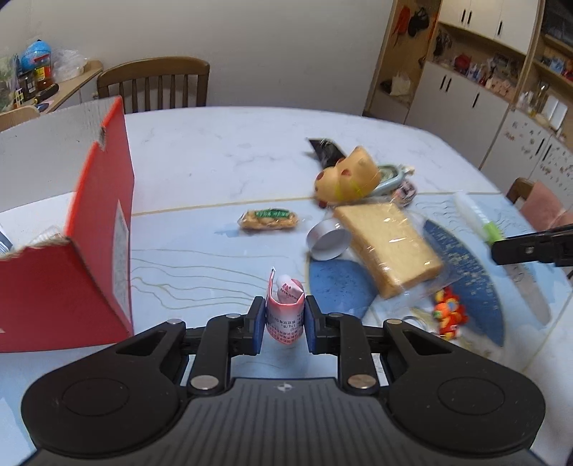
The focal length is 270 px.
Question: Using a heat-style depth colormap where near is light and far is dark, would the yellow toy at [355, 177] or the curled pink packet at [283, 317] be the darker patch? Answer the curled pink packet at [283, 317] or the yellow toy at [355, 177].
Answer: the yellow toy

Question: Rotating the image by a full turn, which half holds the red cardboard box at [64, 280], right or left?
Answer: left

Question: Suppose the image is mirrored so that its top and bottom trade places. Is the red cardboard box at [64, 280] then on the right or left side?
Answer: left

